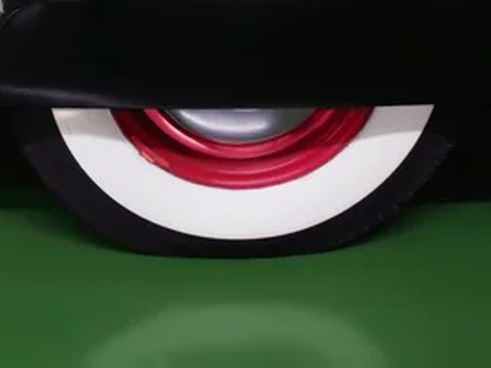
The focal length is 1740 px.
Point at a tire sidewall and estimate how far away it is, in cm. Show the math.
Position in the image: (178, 243)
Opposite edges: (36, 172), (408, 197)
Span in pixels = sqrt((408 - 36)^2 + (197 - 172)^2) = 373 px
Physical span: about 56.8 cm
Distance from the camera = focal length * physical span / span in pixels = 1740 * 56.8 / 373 = 265.0 cm
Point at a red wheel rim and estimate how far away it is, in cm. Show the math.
Position in the image: (241, 156)
Opposite edges: (137, 149), (358, 133)
Span in pixels = sqrt((358 - 137)^2 + (149 - 133)^2) = 222 px
Physical span: about 34.3 cm
Distance from the camera = focal length * physical span / span in pixels = 1740 * 34.3 / 222 = 268.8 cm
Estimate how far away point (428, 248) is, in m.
2.684
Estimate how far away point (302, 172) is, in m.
2.647
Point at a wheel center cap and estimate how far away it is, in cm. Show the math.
Position in the image: (240, 122)
Opposite edges: (172, 119), (311, 114)
Span in pixels = sqrt((311 - 172)^2 + (119 - 114)^2) = 139 px
Physical span: about 21.4 cm
Distance from the camera = focal length * physical span / span in pixels = 1740 * 21.4 / 139 = 267.9 cm
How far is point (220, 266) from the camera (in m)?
2.639
